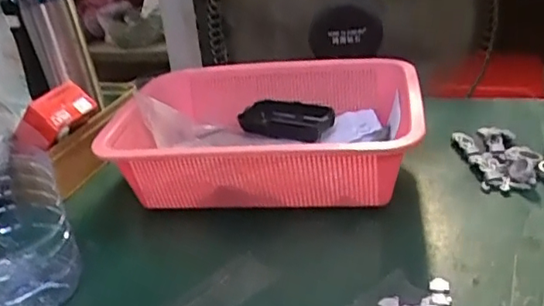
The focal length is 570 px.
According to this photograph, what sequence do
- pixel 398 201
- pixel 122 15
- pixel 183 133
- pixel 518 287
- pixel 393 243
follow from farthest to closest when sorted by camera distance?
pixel 122 15, pixel 183 133, pixel 398 201, pixel 393 243, pixel 518 287

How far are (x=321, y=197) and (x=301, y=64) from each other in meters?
0.21

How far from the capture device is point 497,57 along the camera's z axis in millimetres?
1475

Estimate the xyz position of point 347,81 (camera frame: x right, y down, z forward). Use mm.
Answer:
(83, -79, 632)

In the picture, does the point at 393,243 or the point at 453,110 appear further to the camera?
the point at 453,110

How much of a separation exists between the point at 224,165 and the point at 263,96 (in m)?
0.18

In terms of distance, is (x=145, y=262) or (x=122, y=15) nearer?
(x=145, y=262)

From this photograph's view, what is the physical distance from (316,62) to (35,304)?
387mm

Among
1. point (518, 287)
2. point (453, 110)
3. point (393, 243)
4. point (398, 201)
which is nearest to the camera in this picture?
point (518, 287)

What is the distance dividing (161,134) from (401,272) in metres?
0.30

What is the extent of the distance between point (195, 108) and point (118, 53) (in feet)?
4.45

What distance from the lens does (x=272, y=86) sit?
65.8 cm

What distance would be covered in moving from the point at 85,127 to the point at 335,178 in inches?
11.12

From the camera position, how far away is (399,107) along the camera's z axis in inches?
22.77

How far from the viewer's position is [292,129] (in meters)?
0.63

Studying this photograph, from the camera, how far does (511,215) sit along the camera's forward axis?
0.50 m

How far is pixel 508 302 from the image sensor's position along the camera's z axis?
408mm

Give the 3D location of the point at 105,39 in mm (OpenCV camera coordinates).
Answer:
(-549, -377, 1898)

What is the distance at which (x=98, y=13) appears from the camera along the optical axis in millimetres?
1843

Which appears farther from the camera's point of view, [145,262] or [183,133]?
[183,133]

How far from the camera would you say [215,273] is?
1.561 ft

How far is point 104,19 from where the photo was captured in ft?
6.06

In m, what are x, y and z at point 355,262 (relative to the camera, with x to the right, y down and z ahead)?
(0.067, 0.088, 0.462)
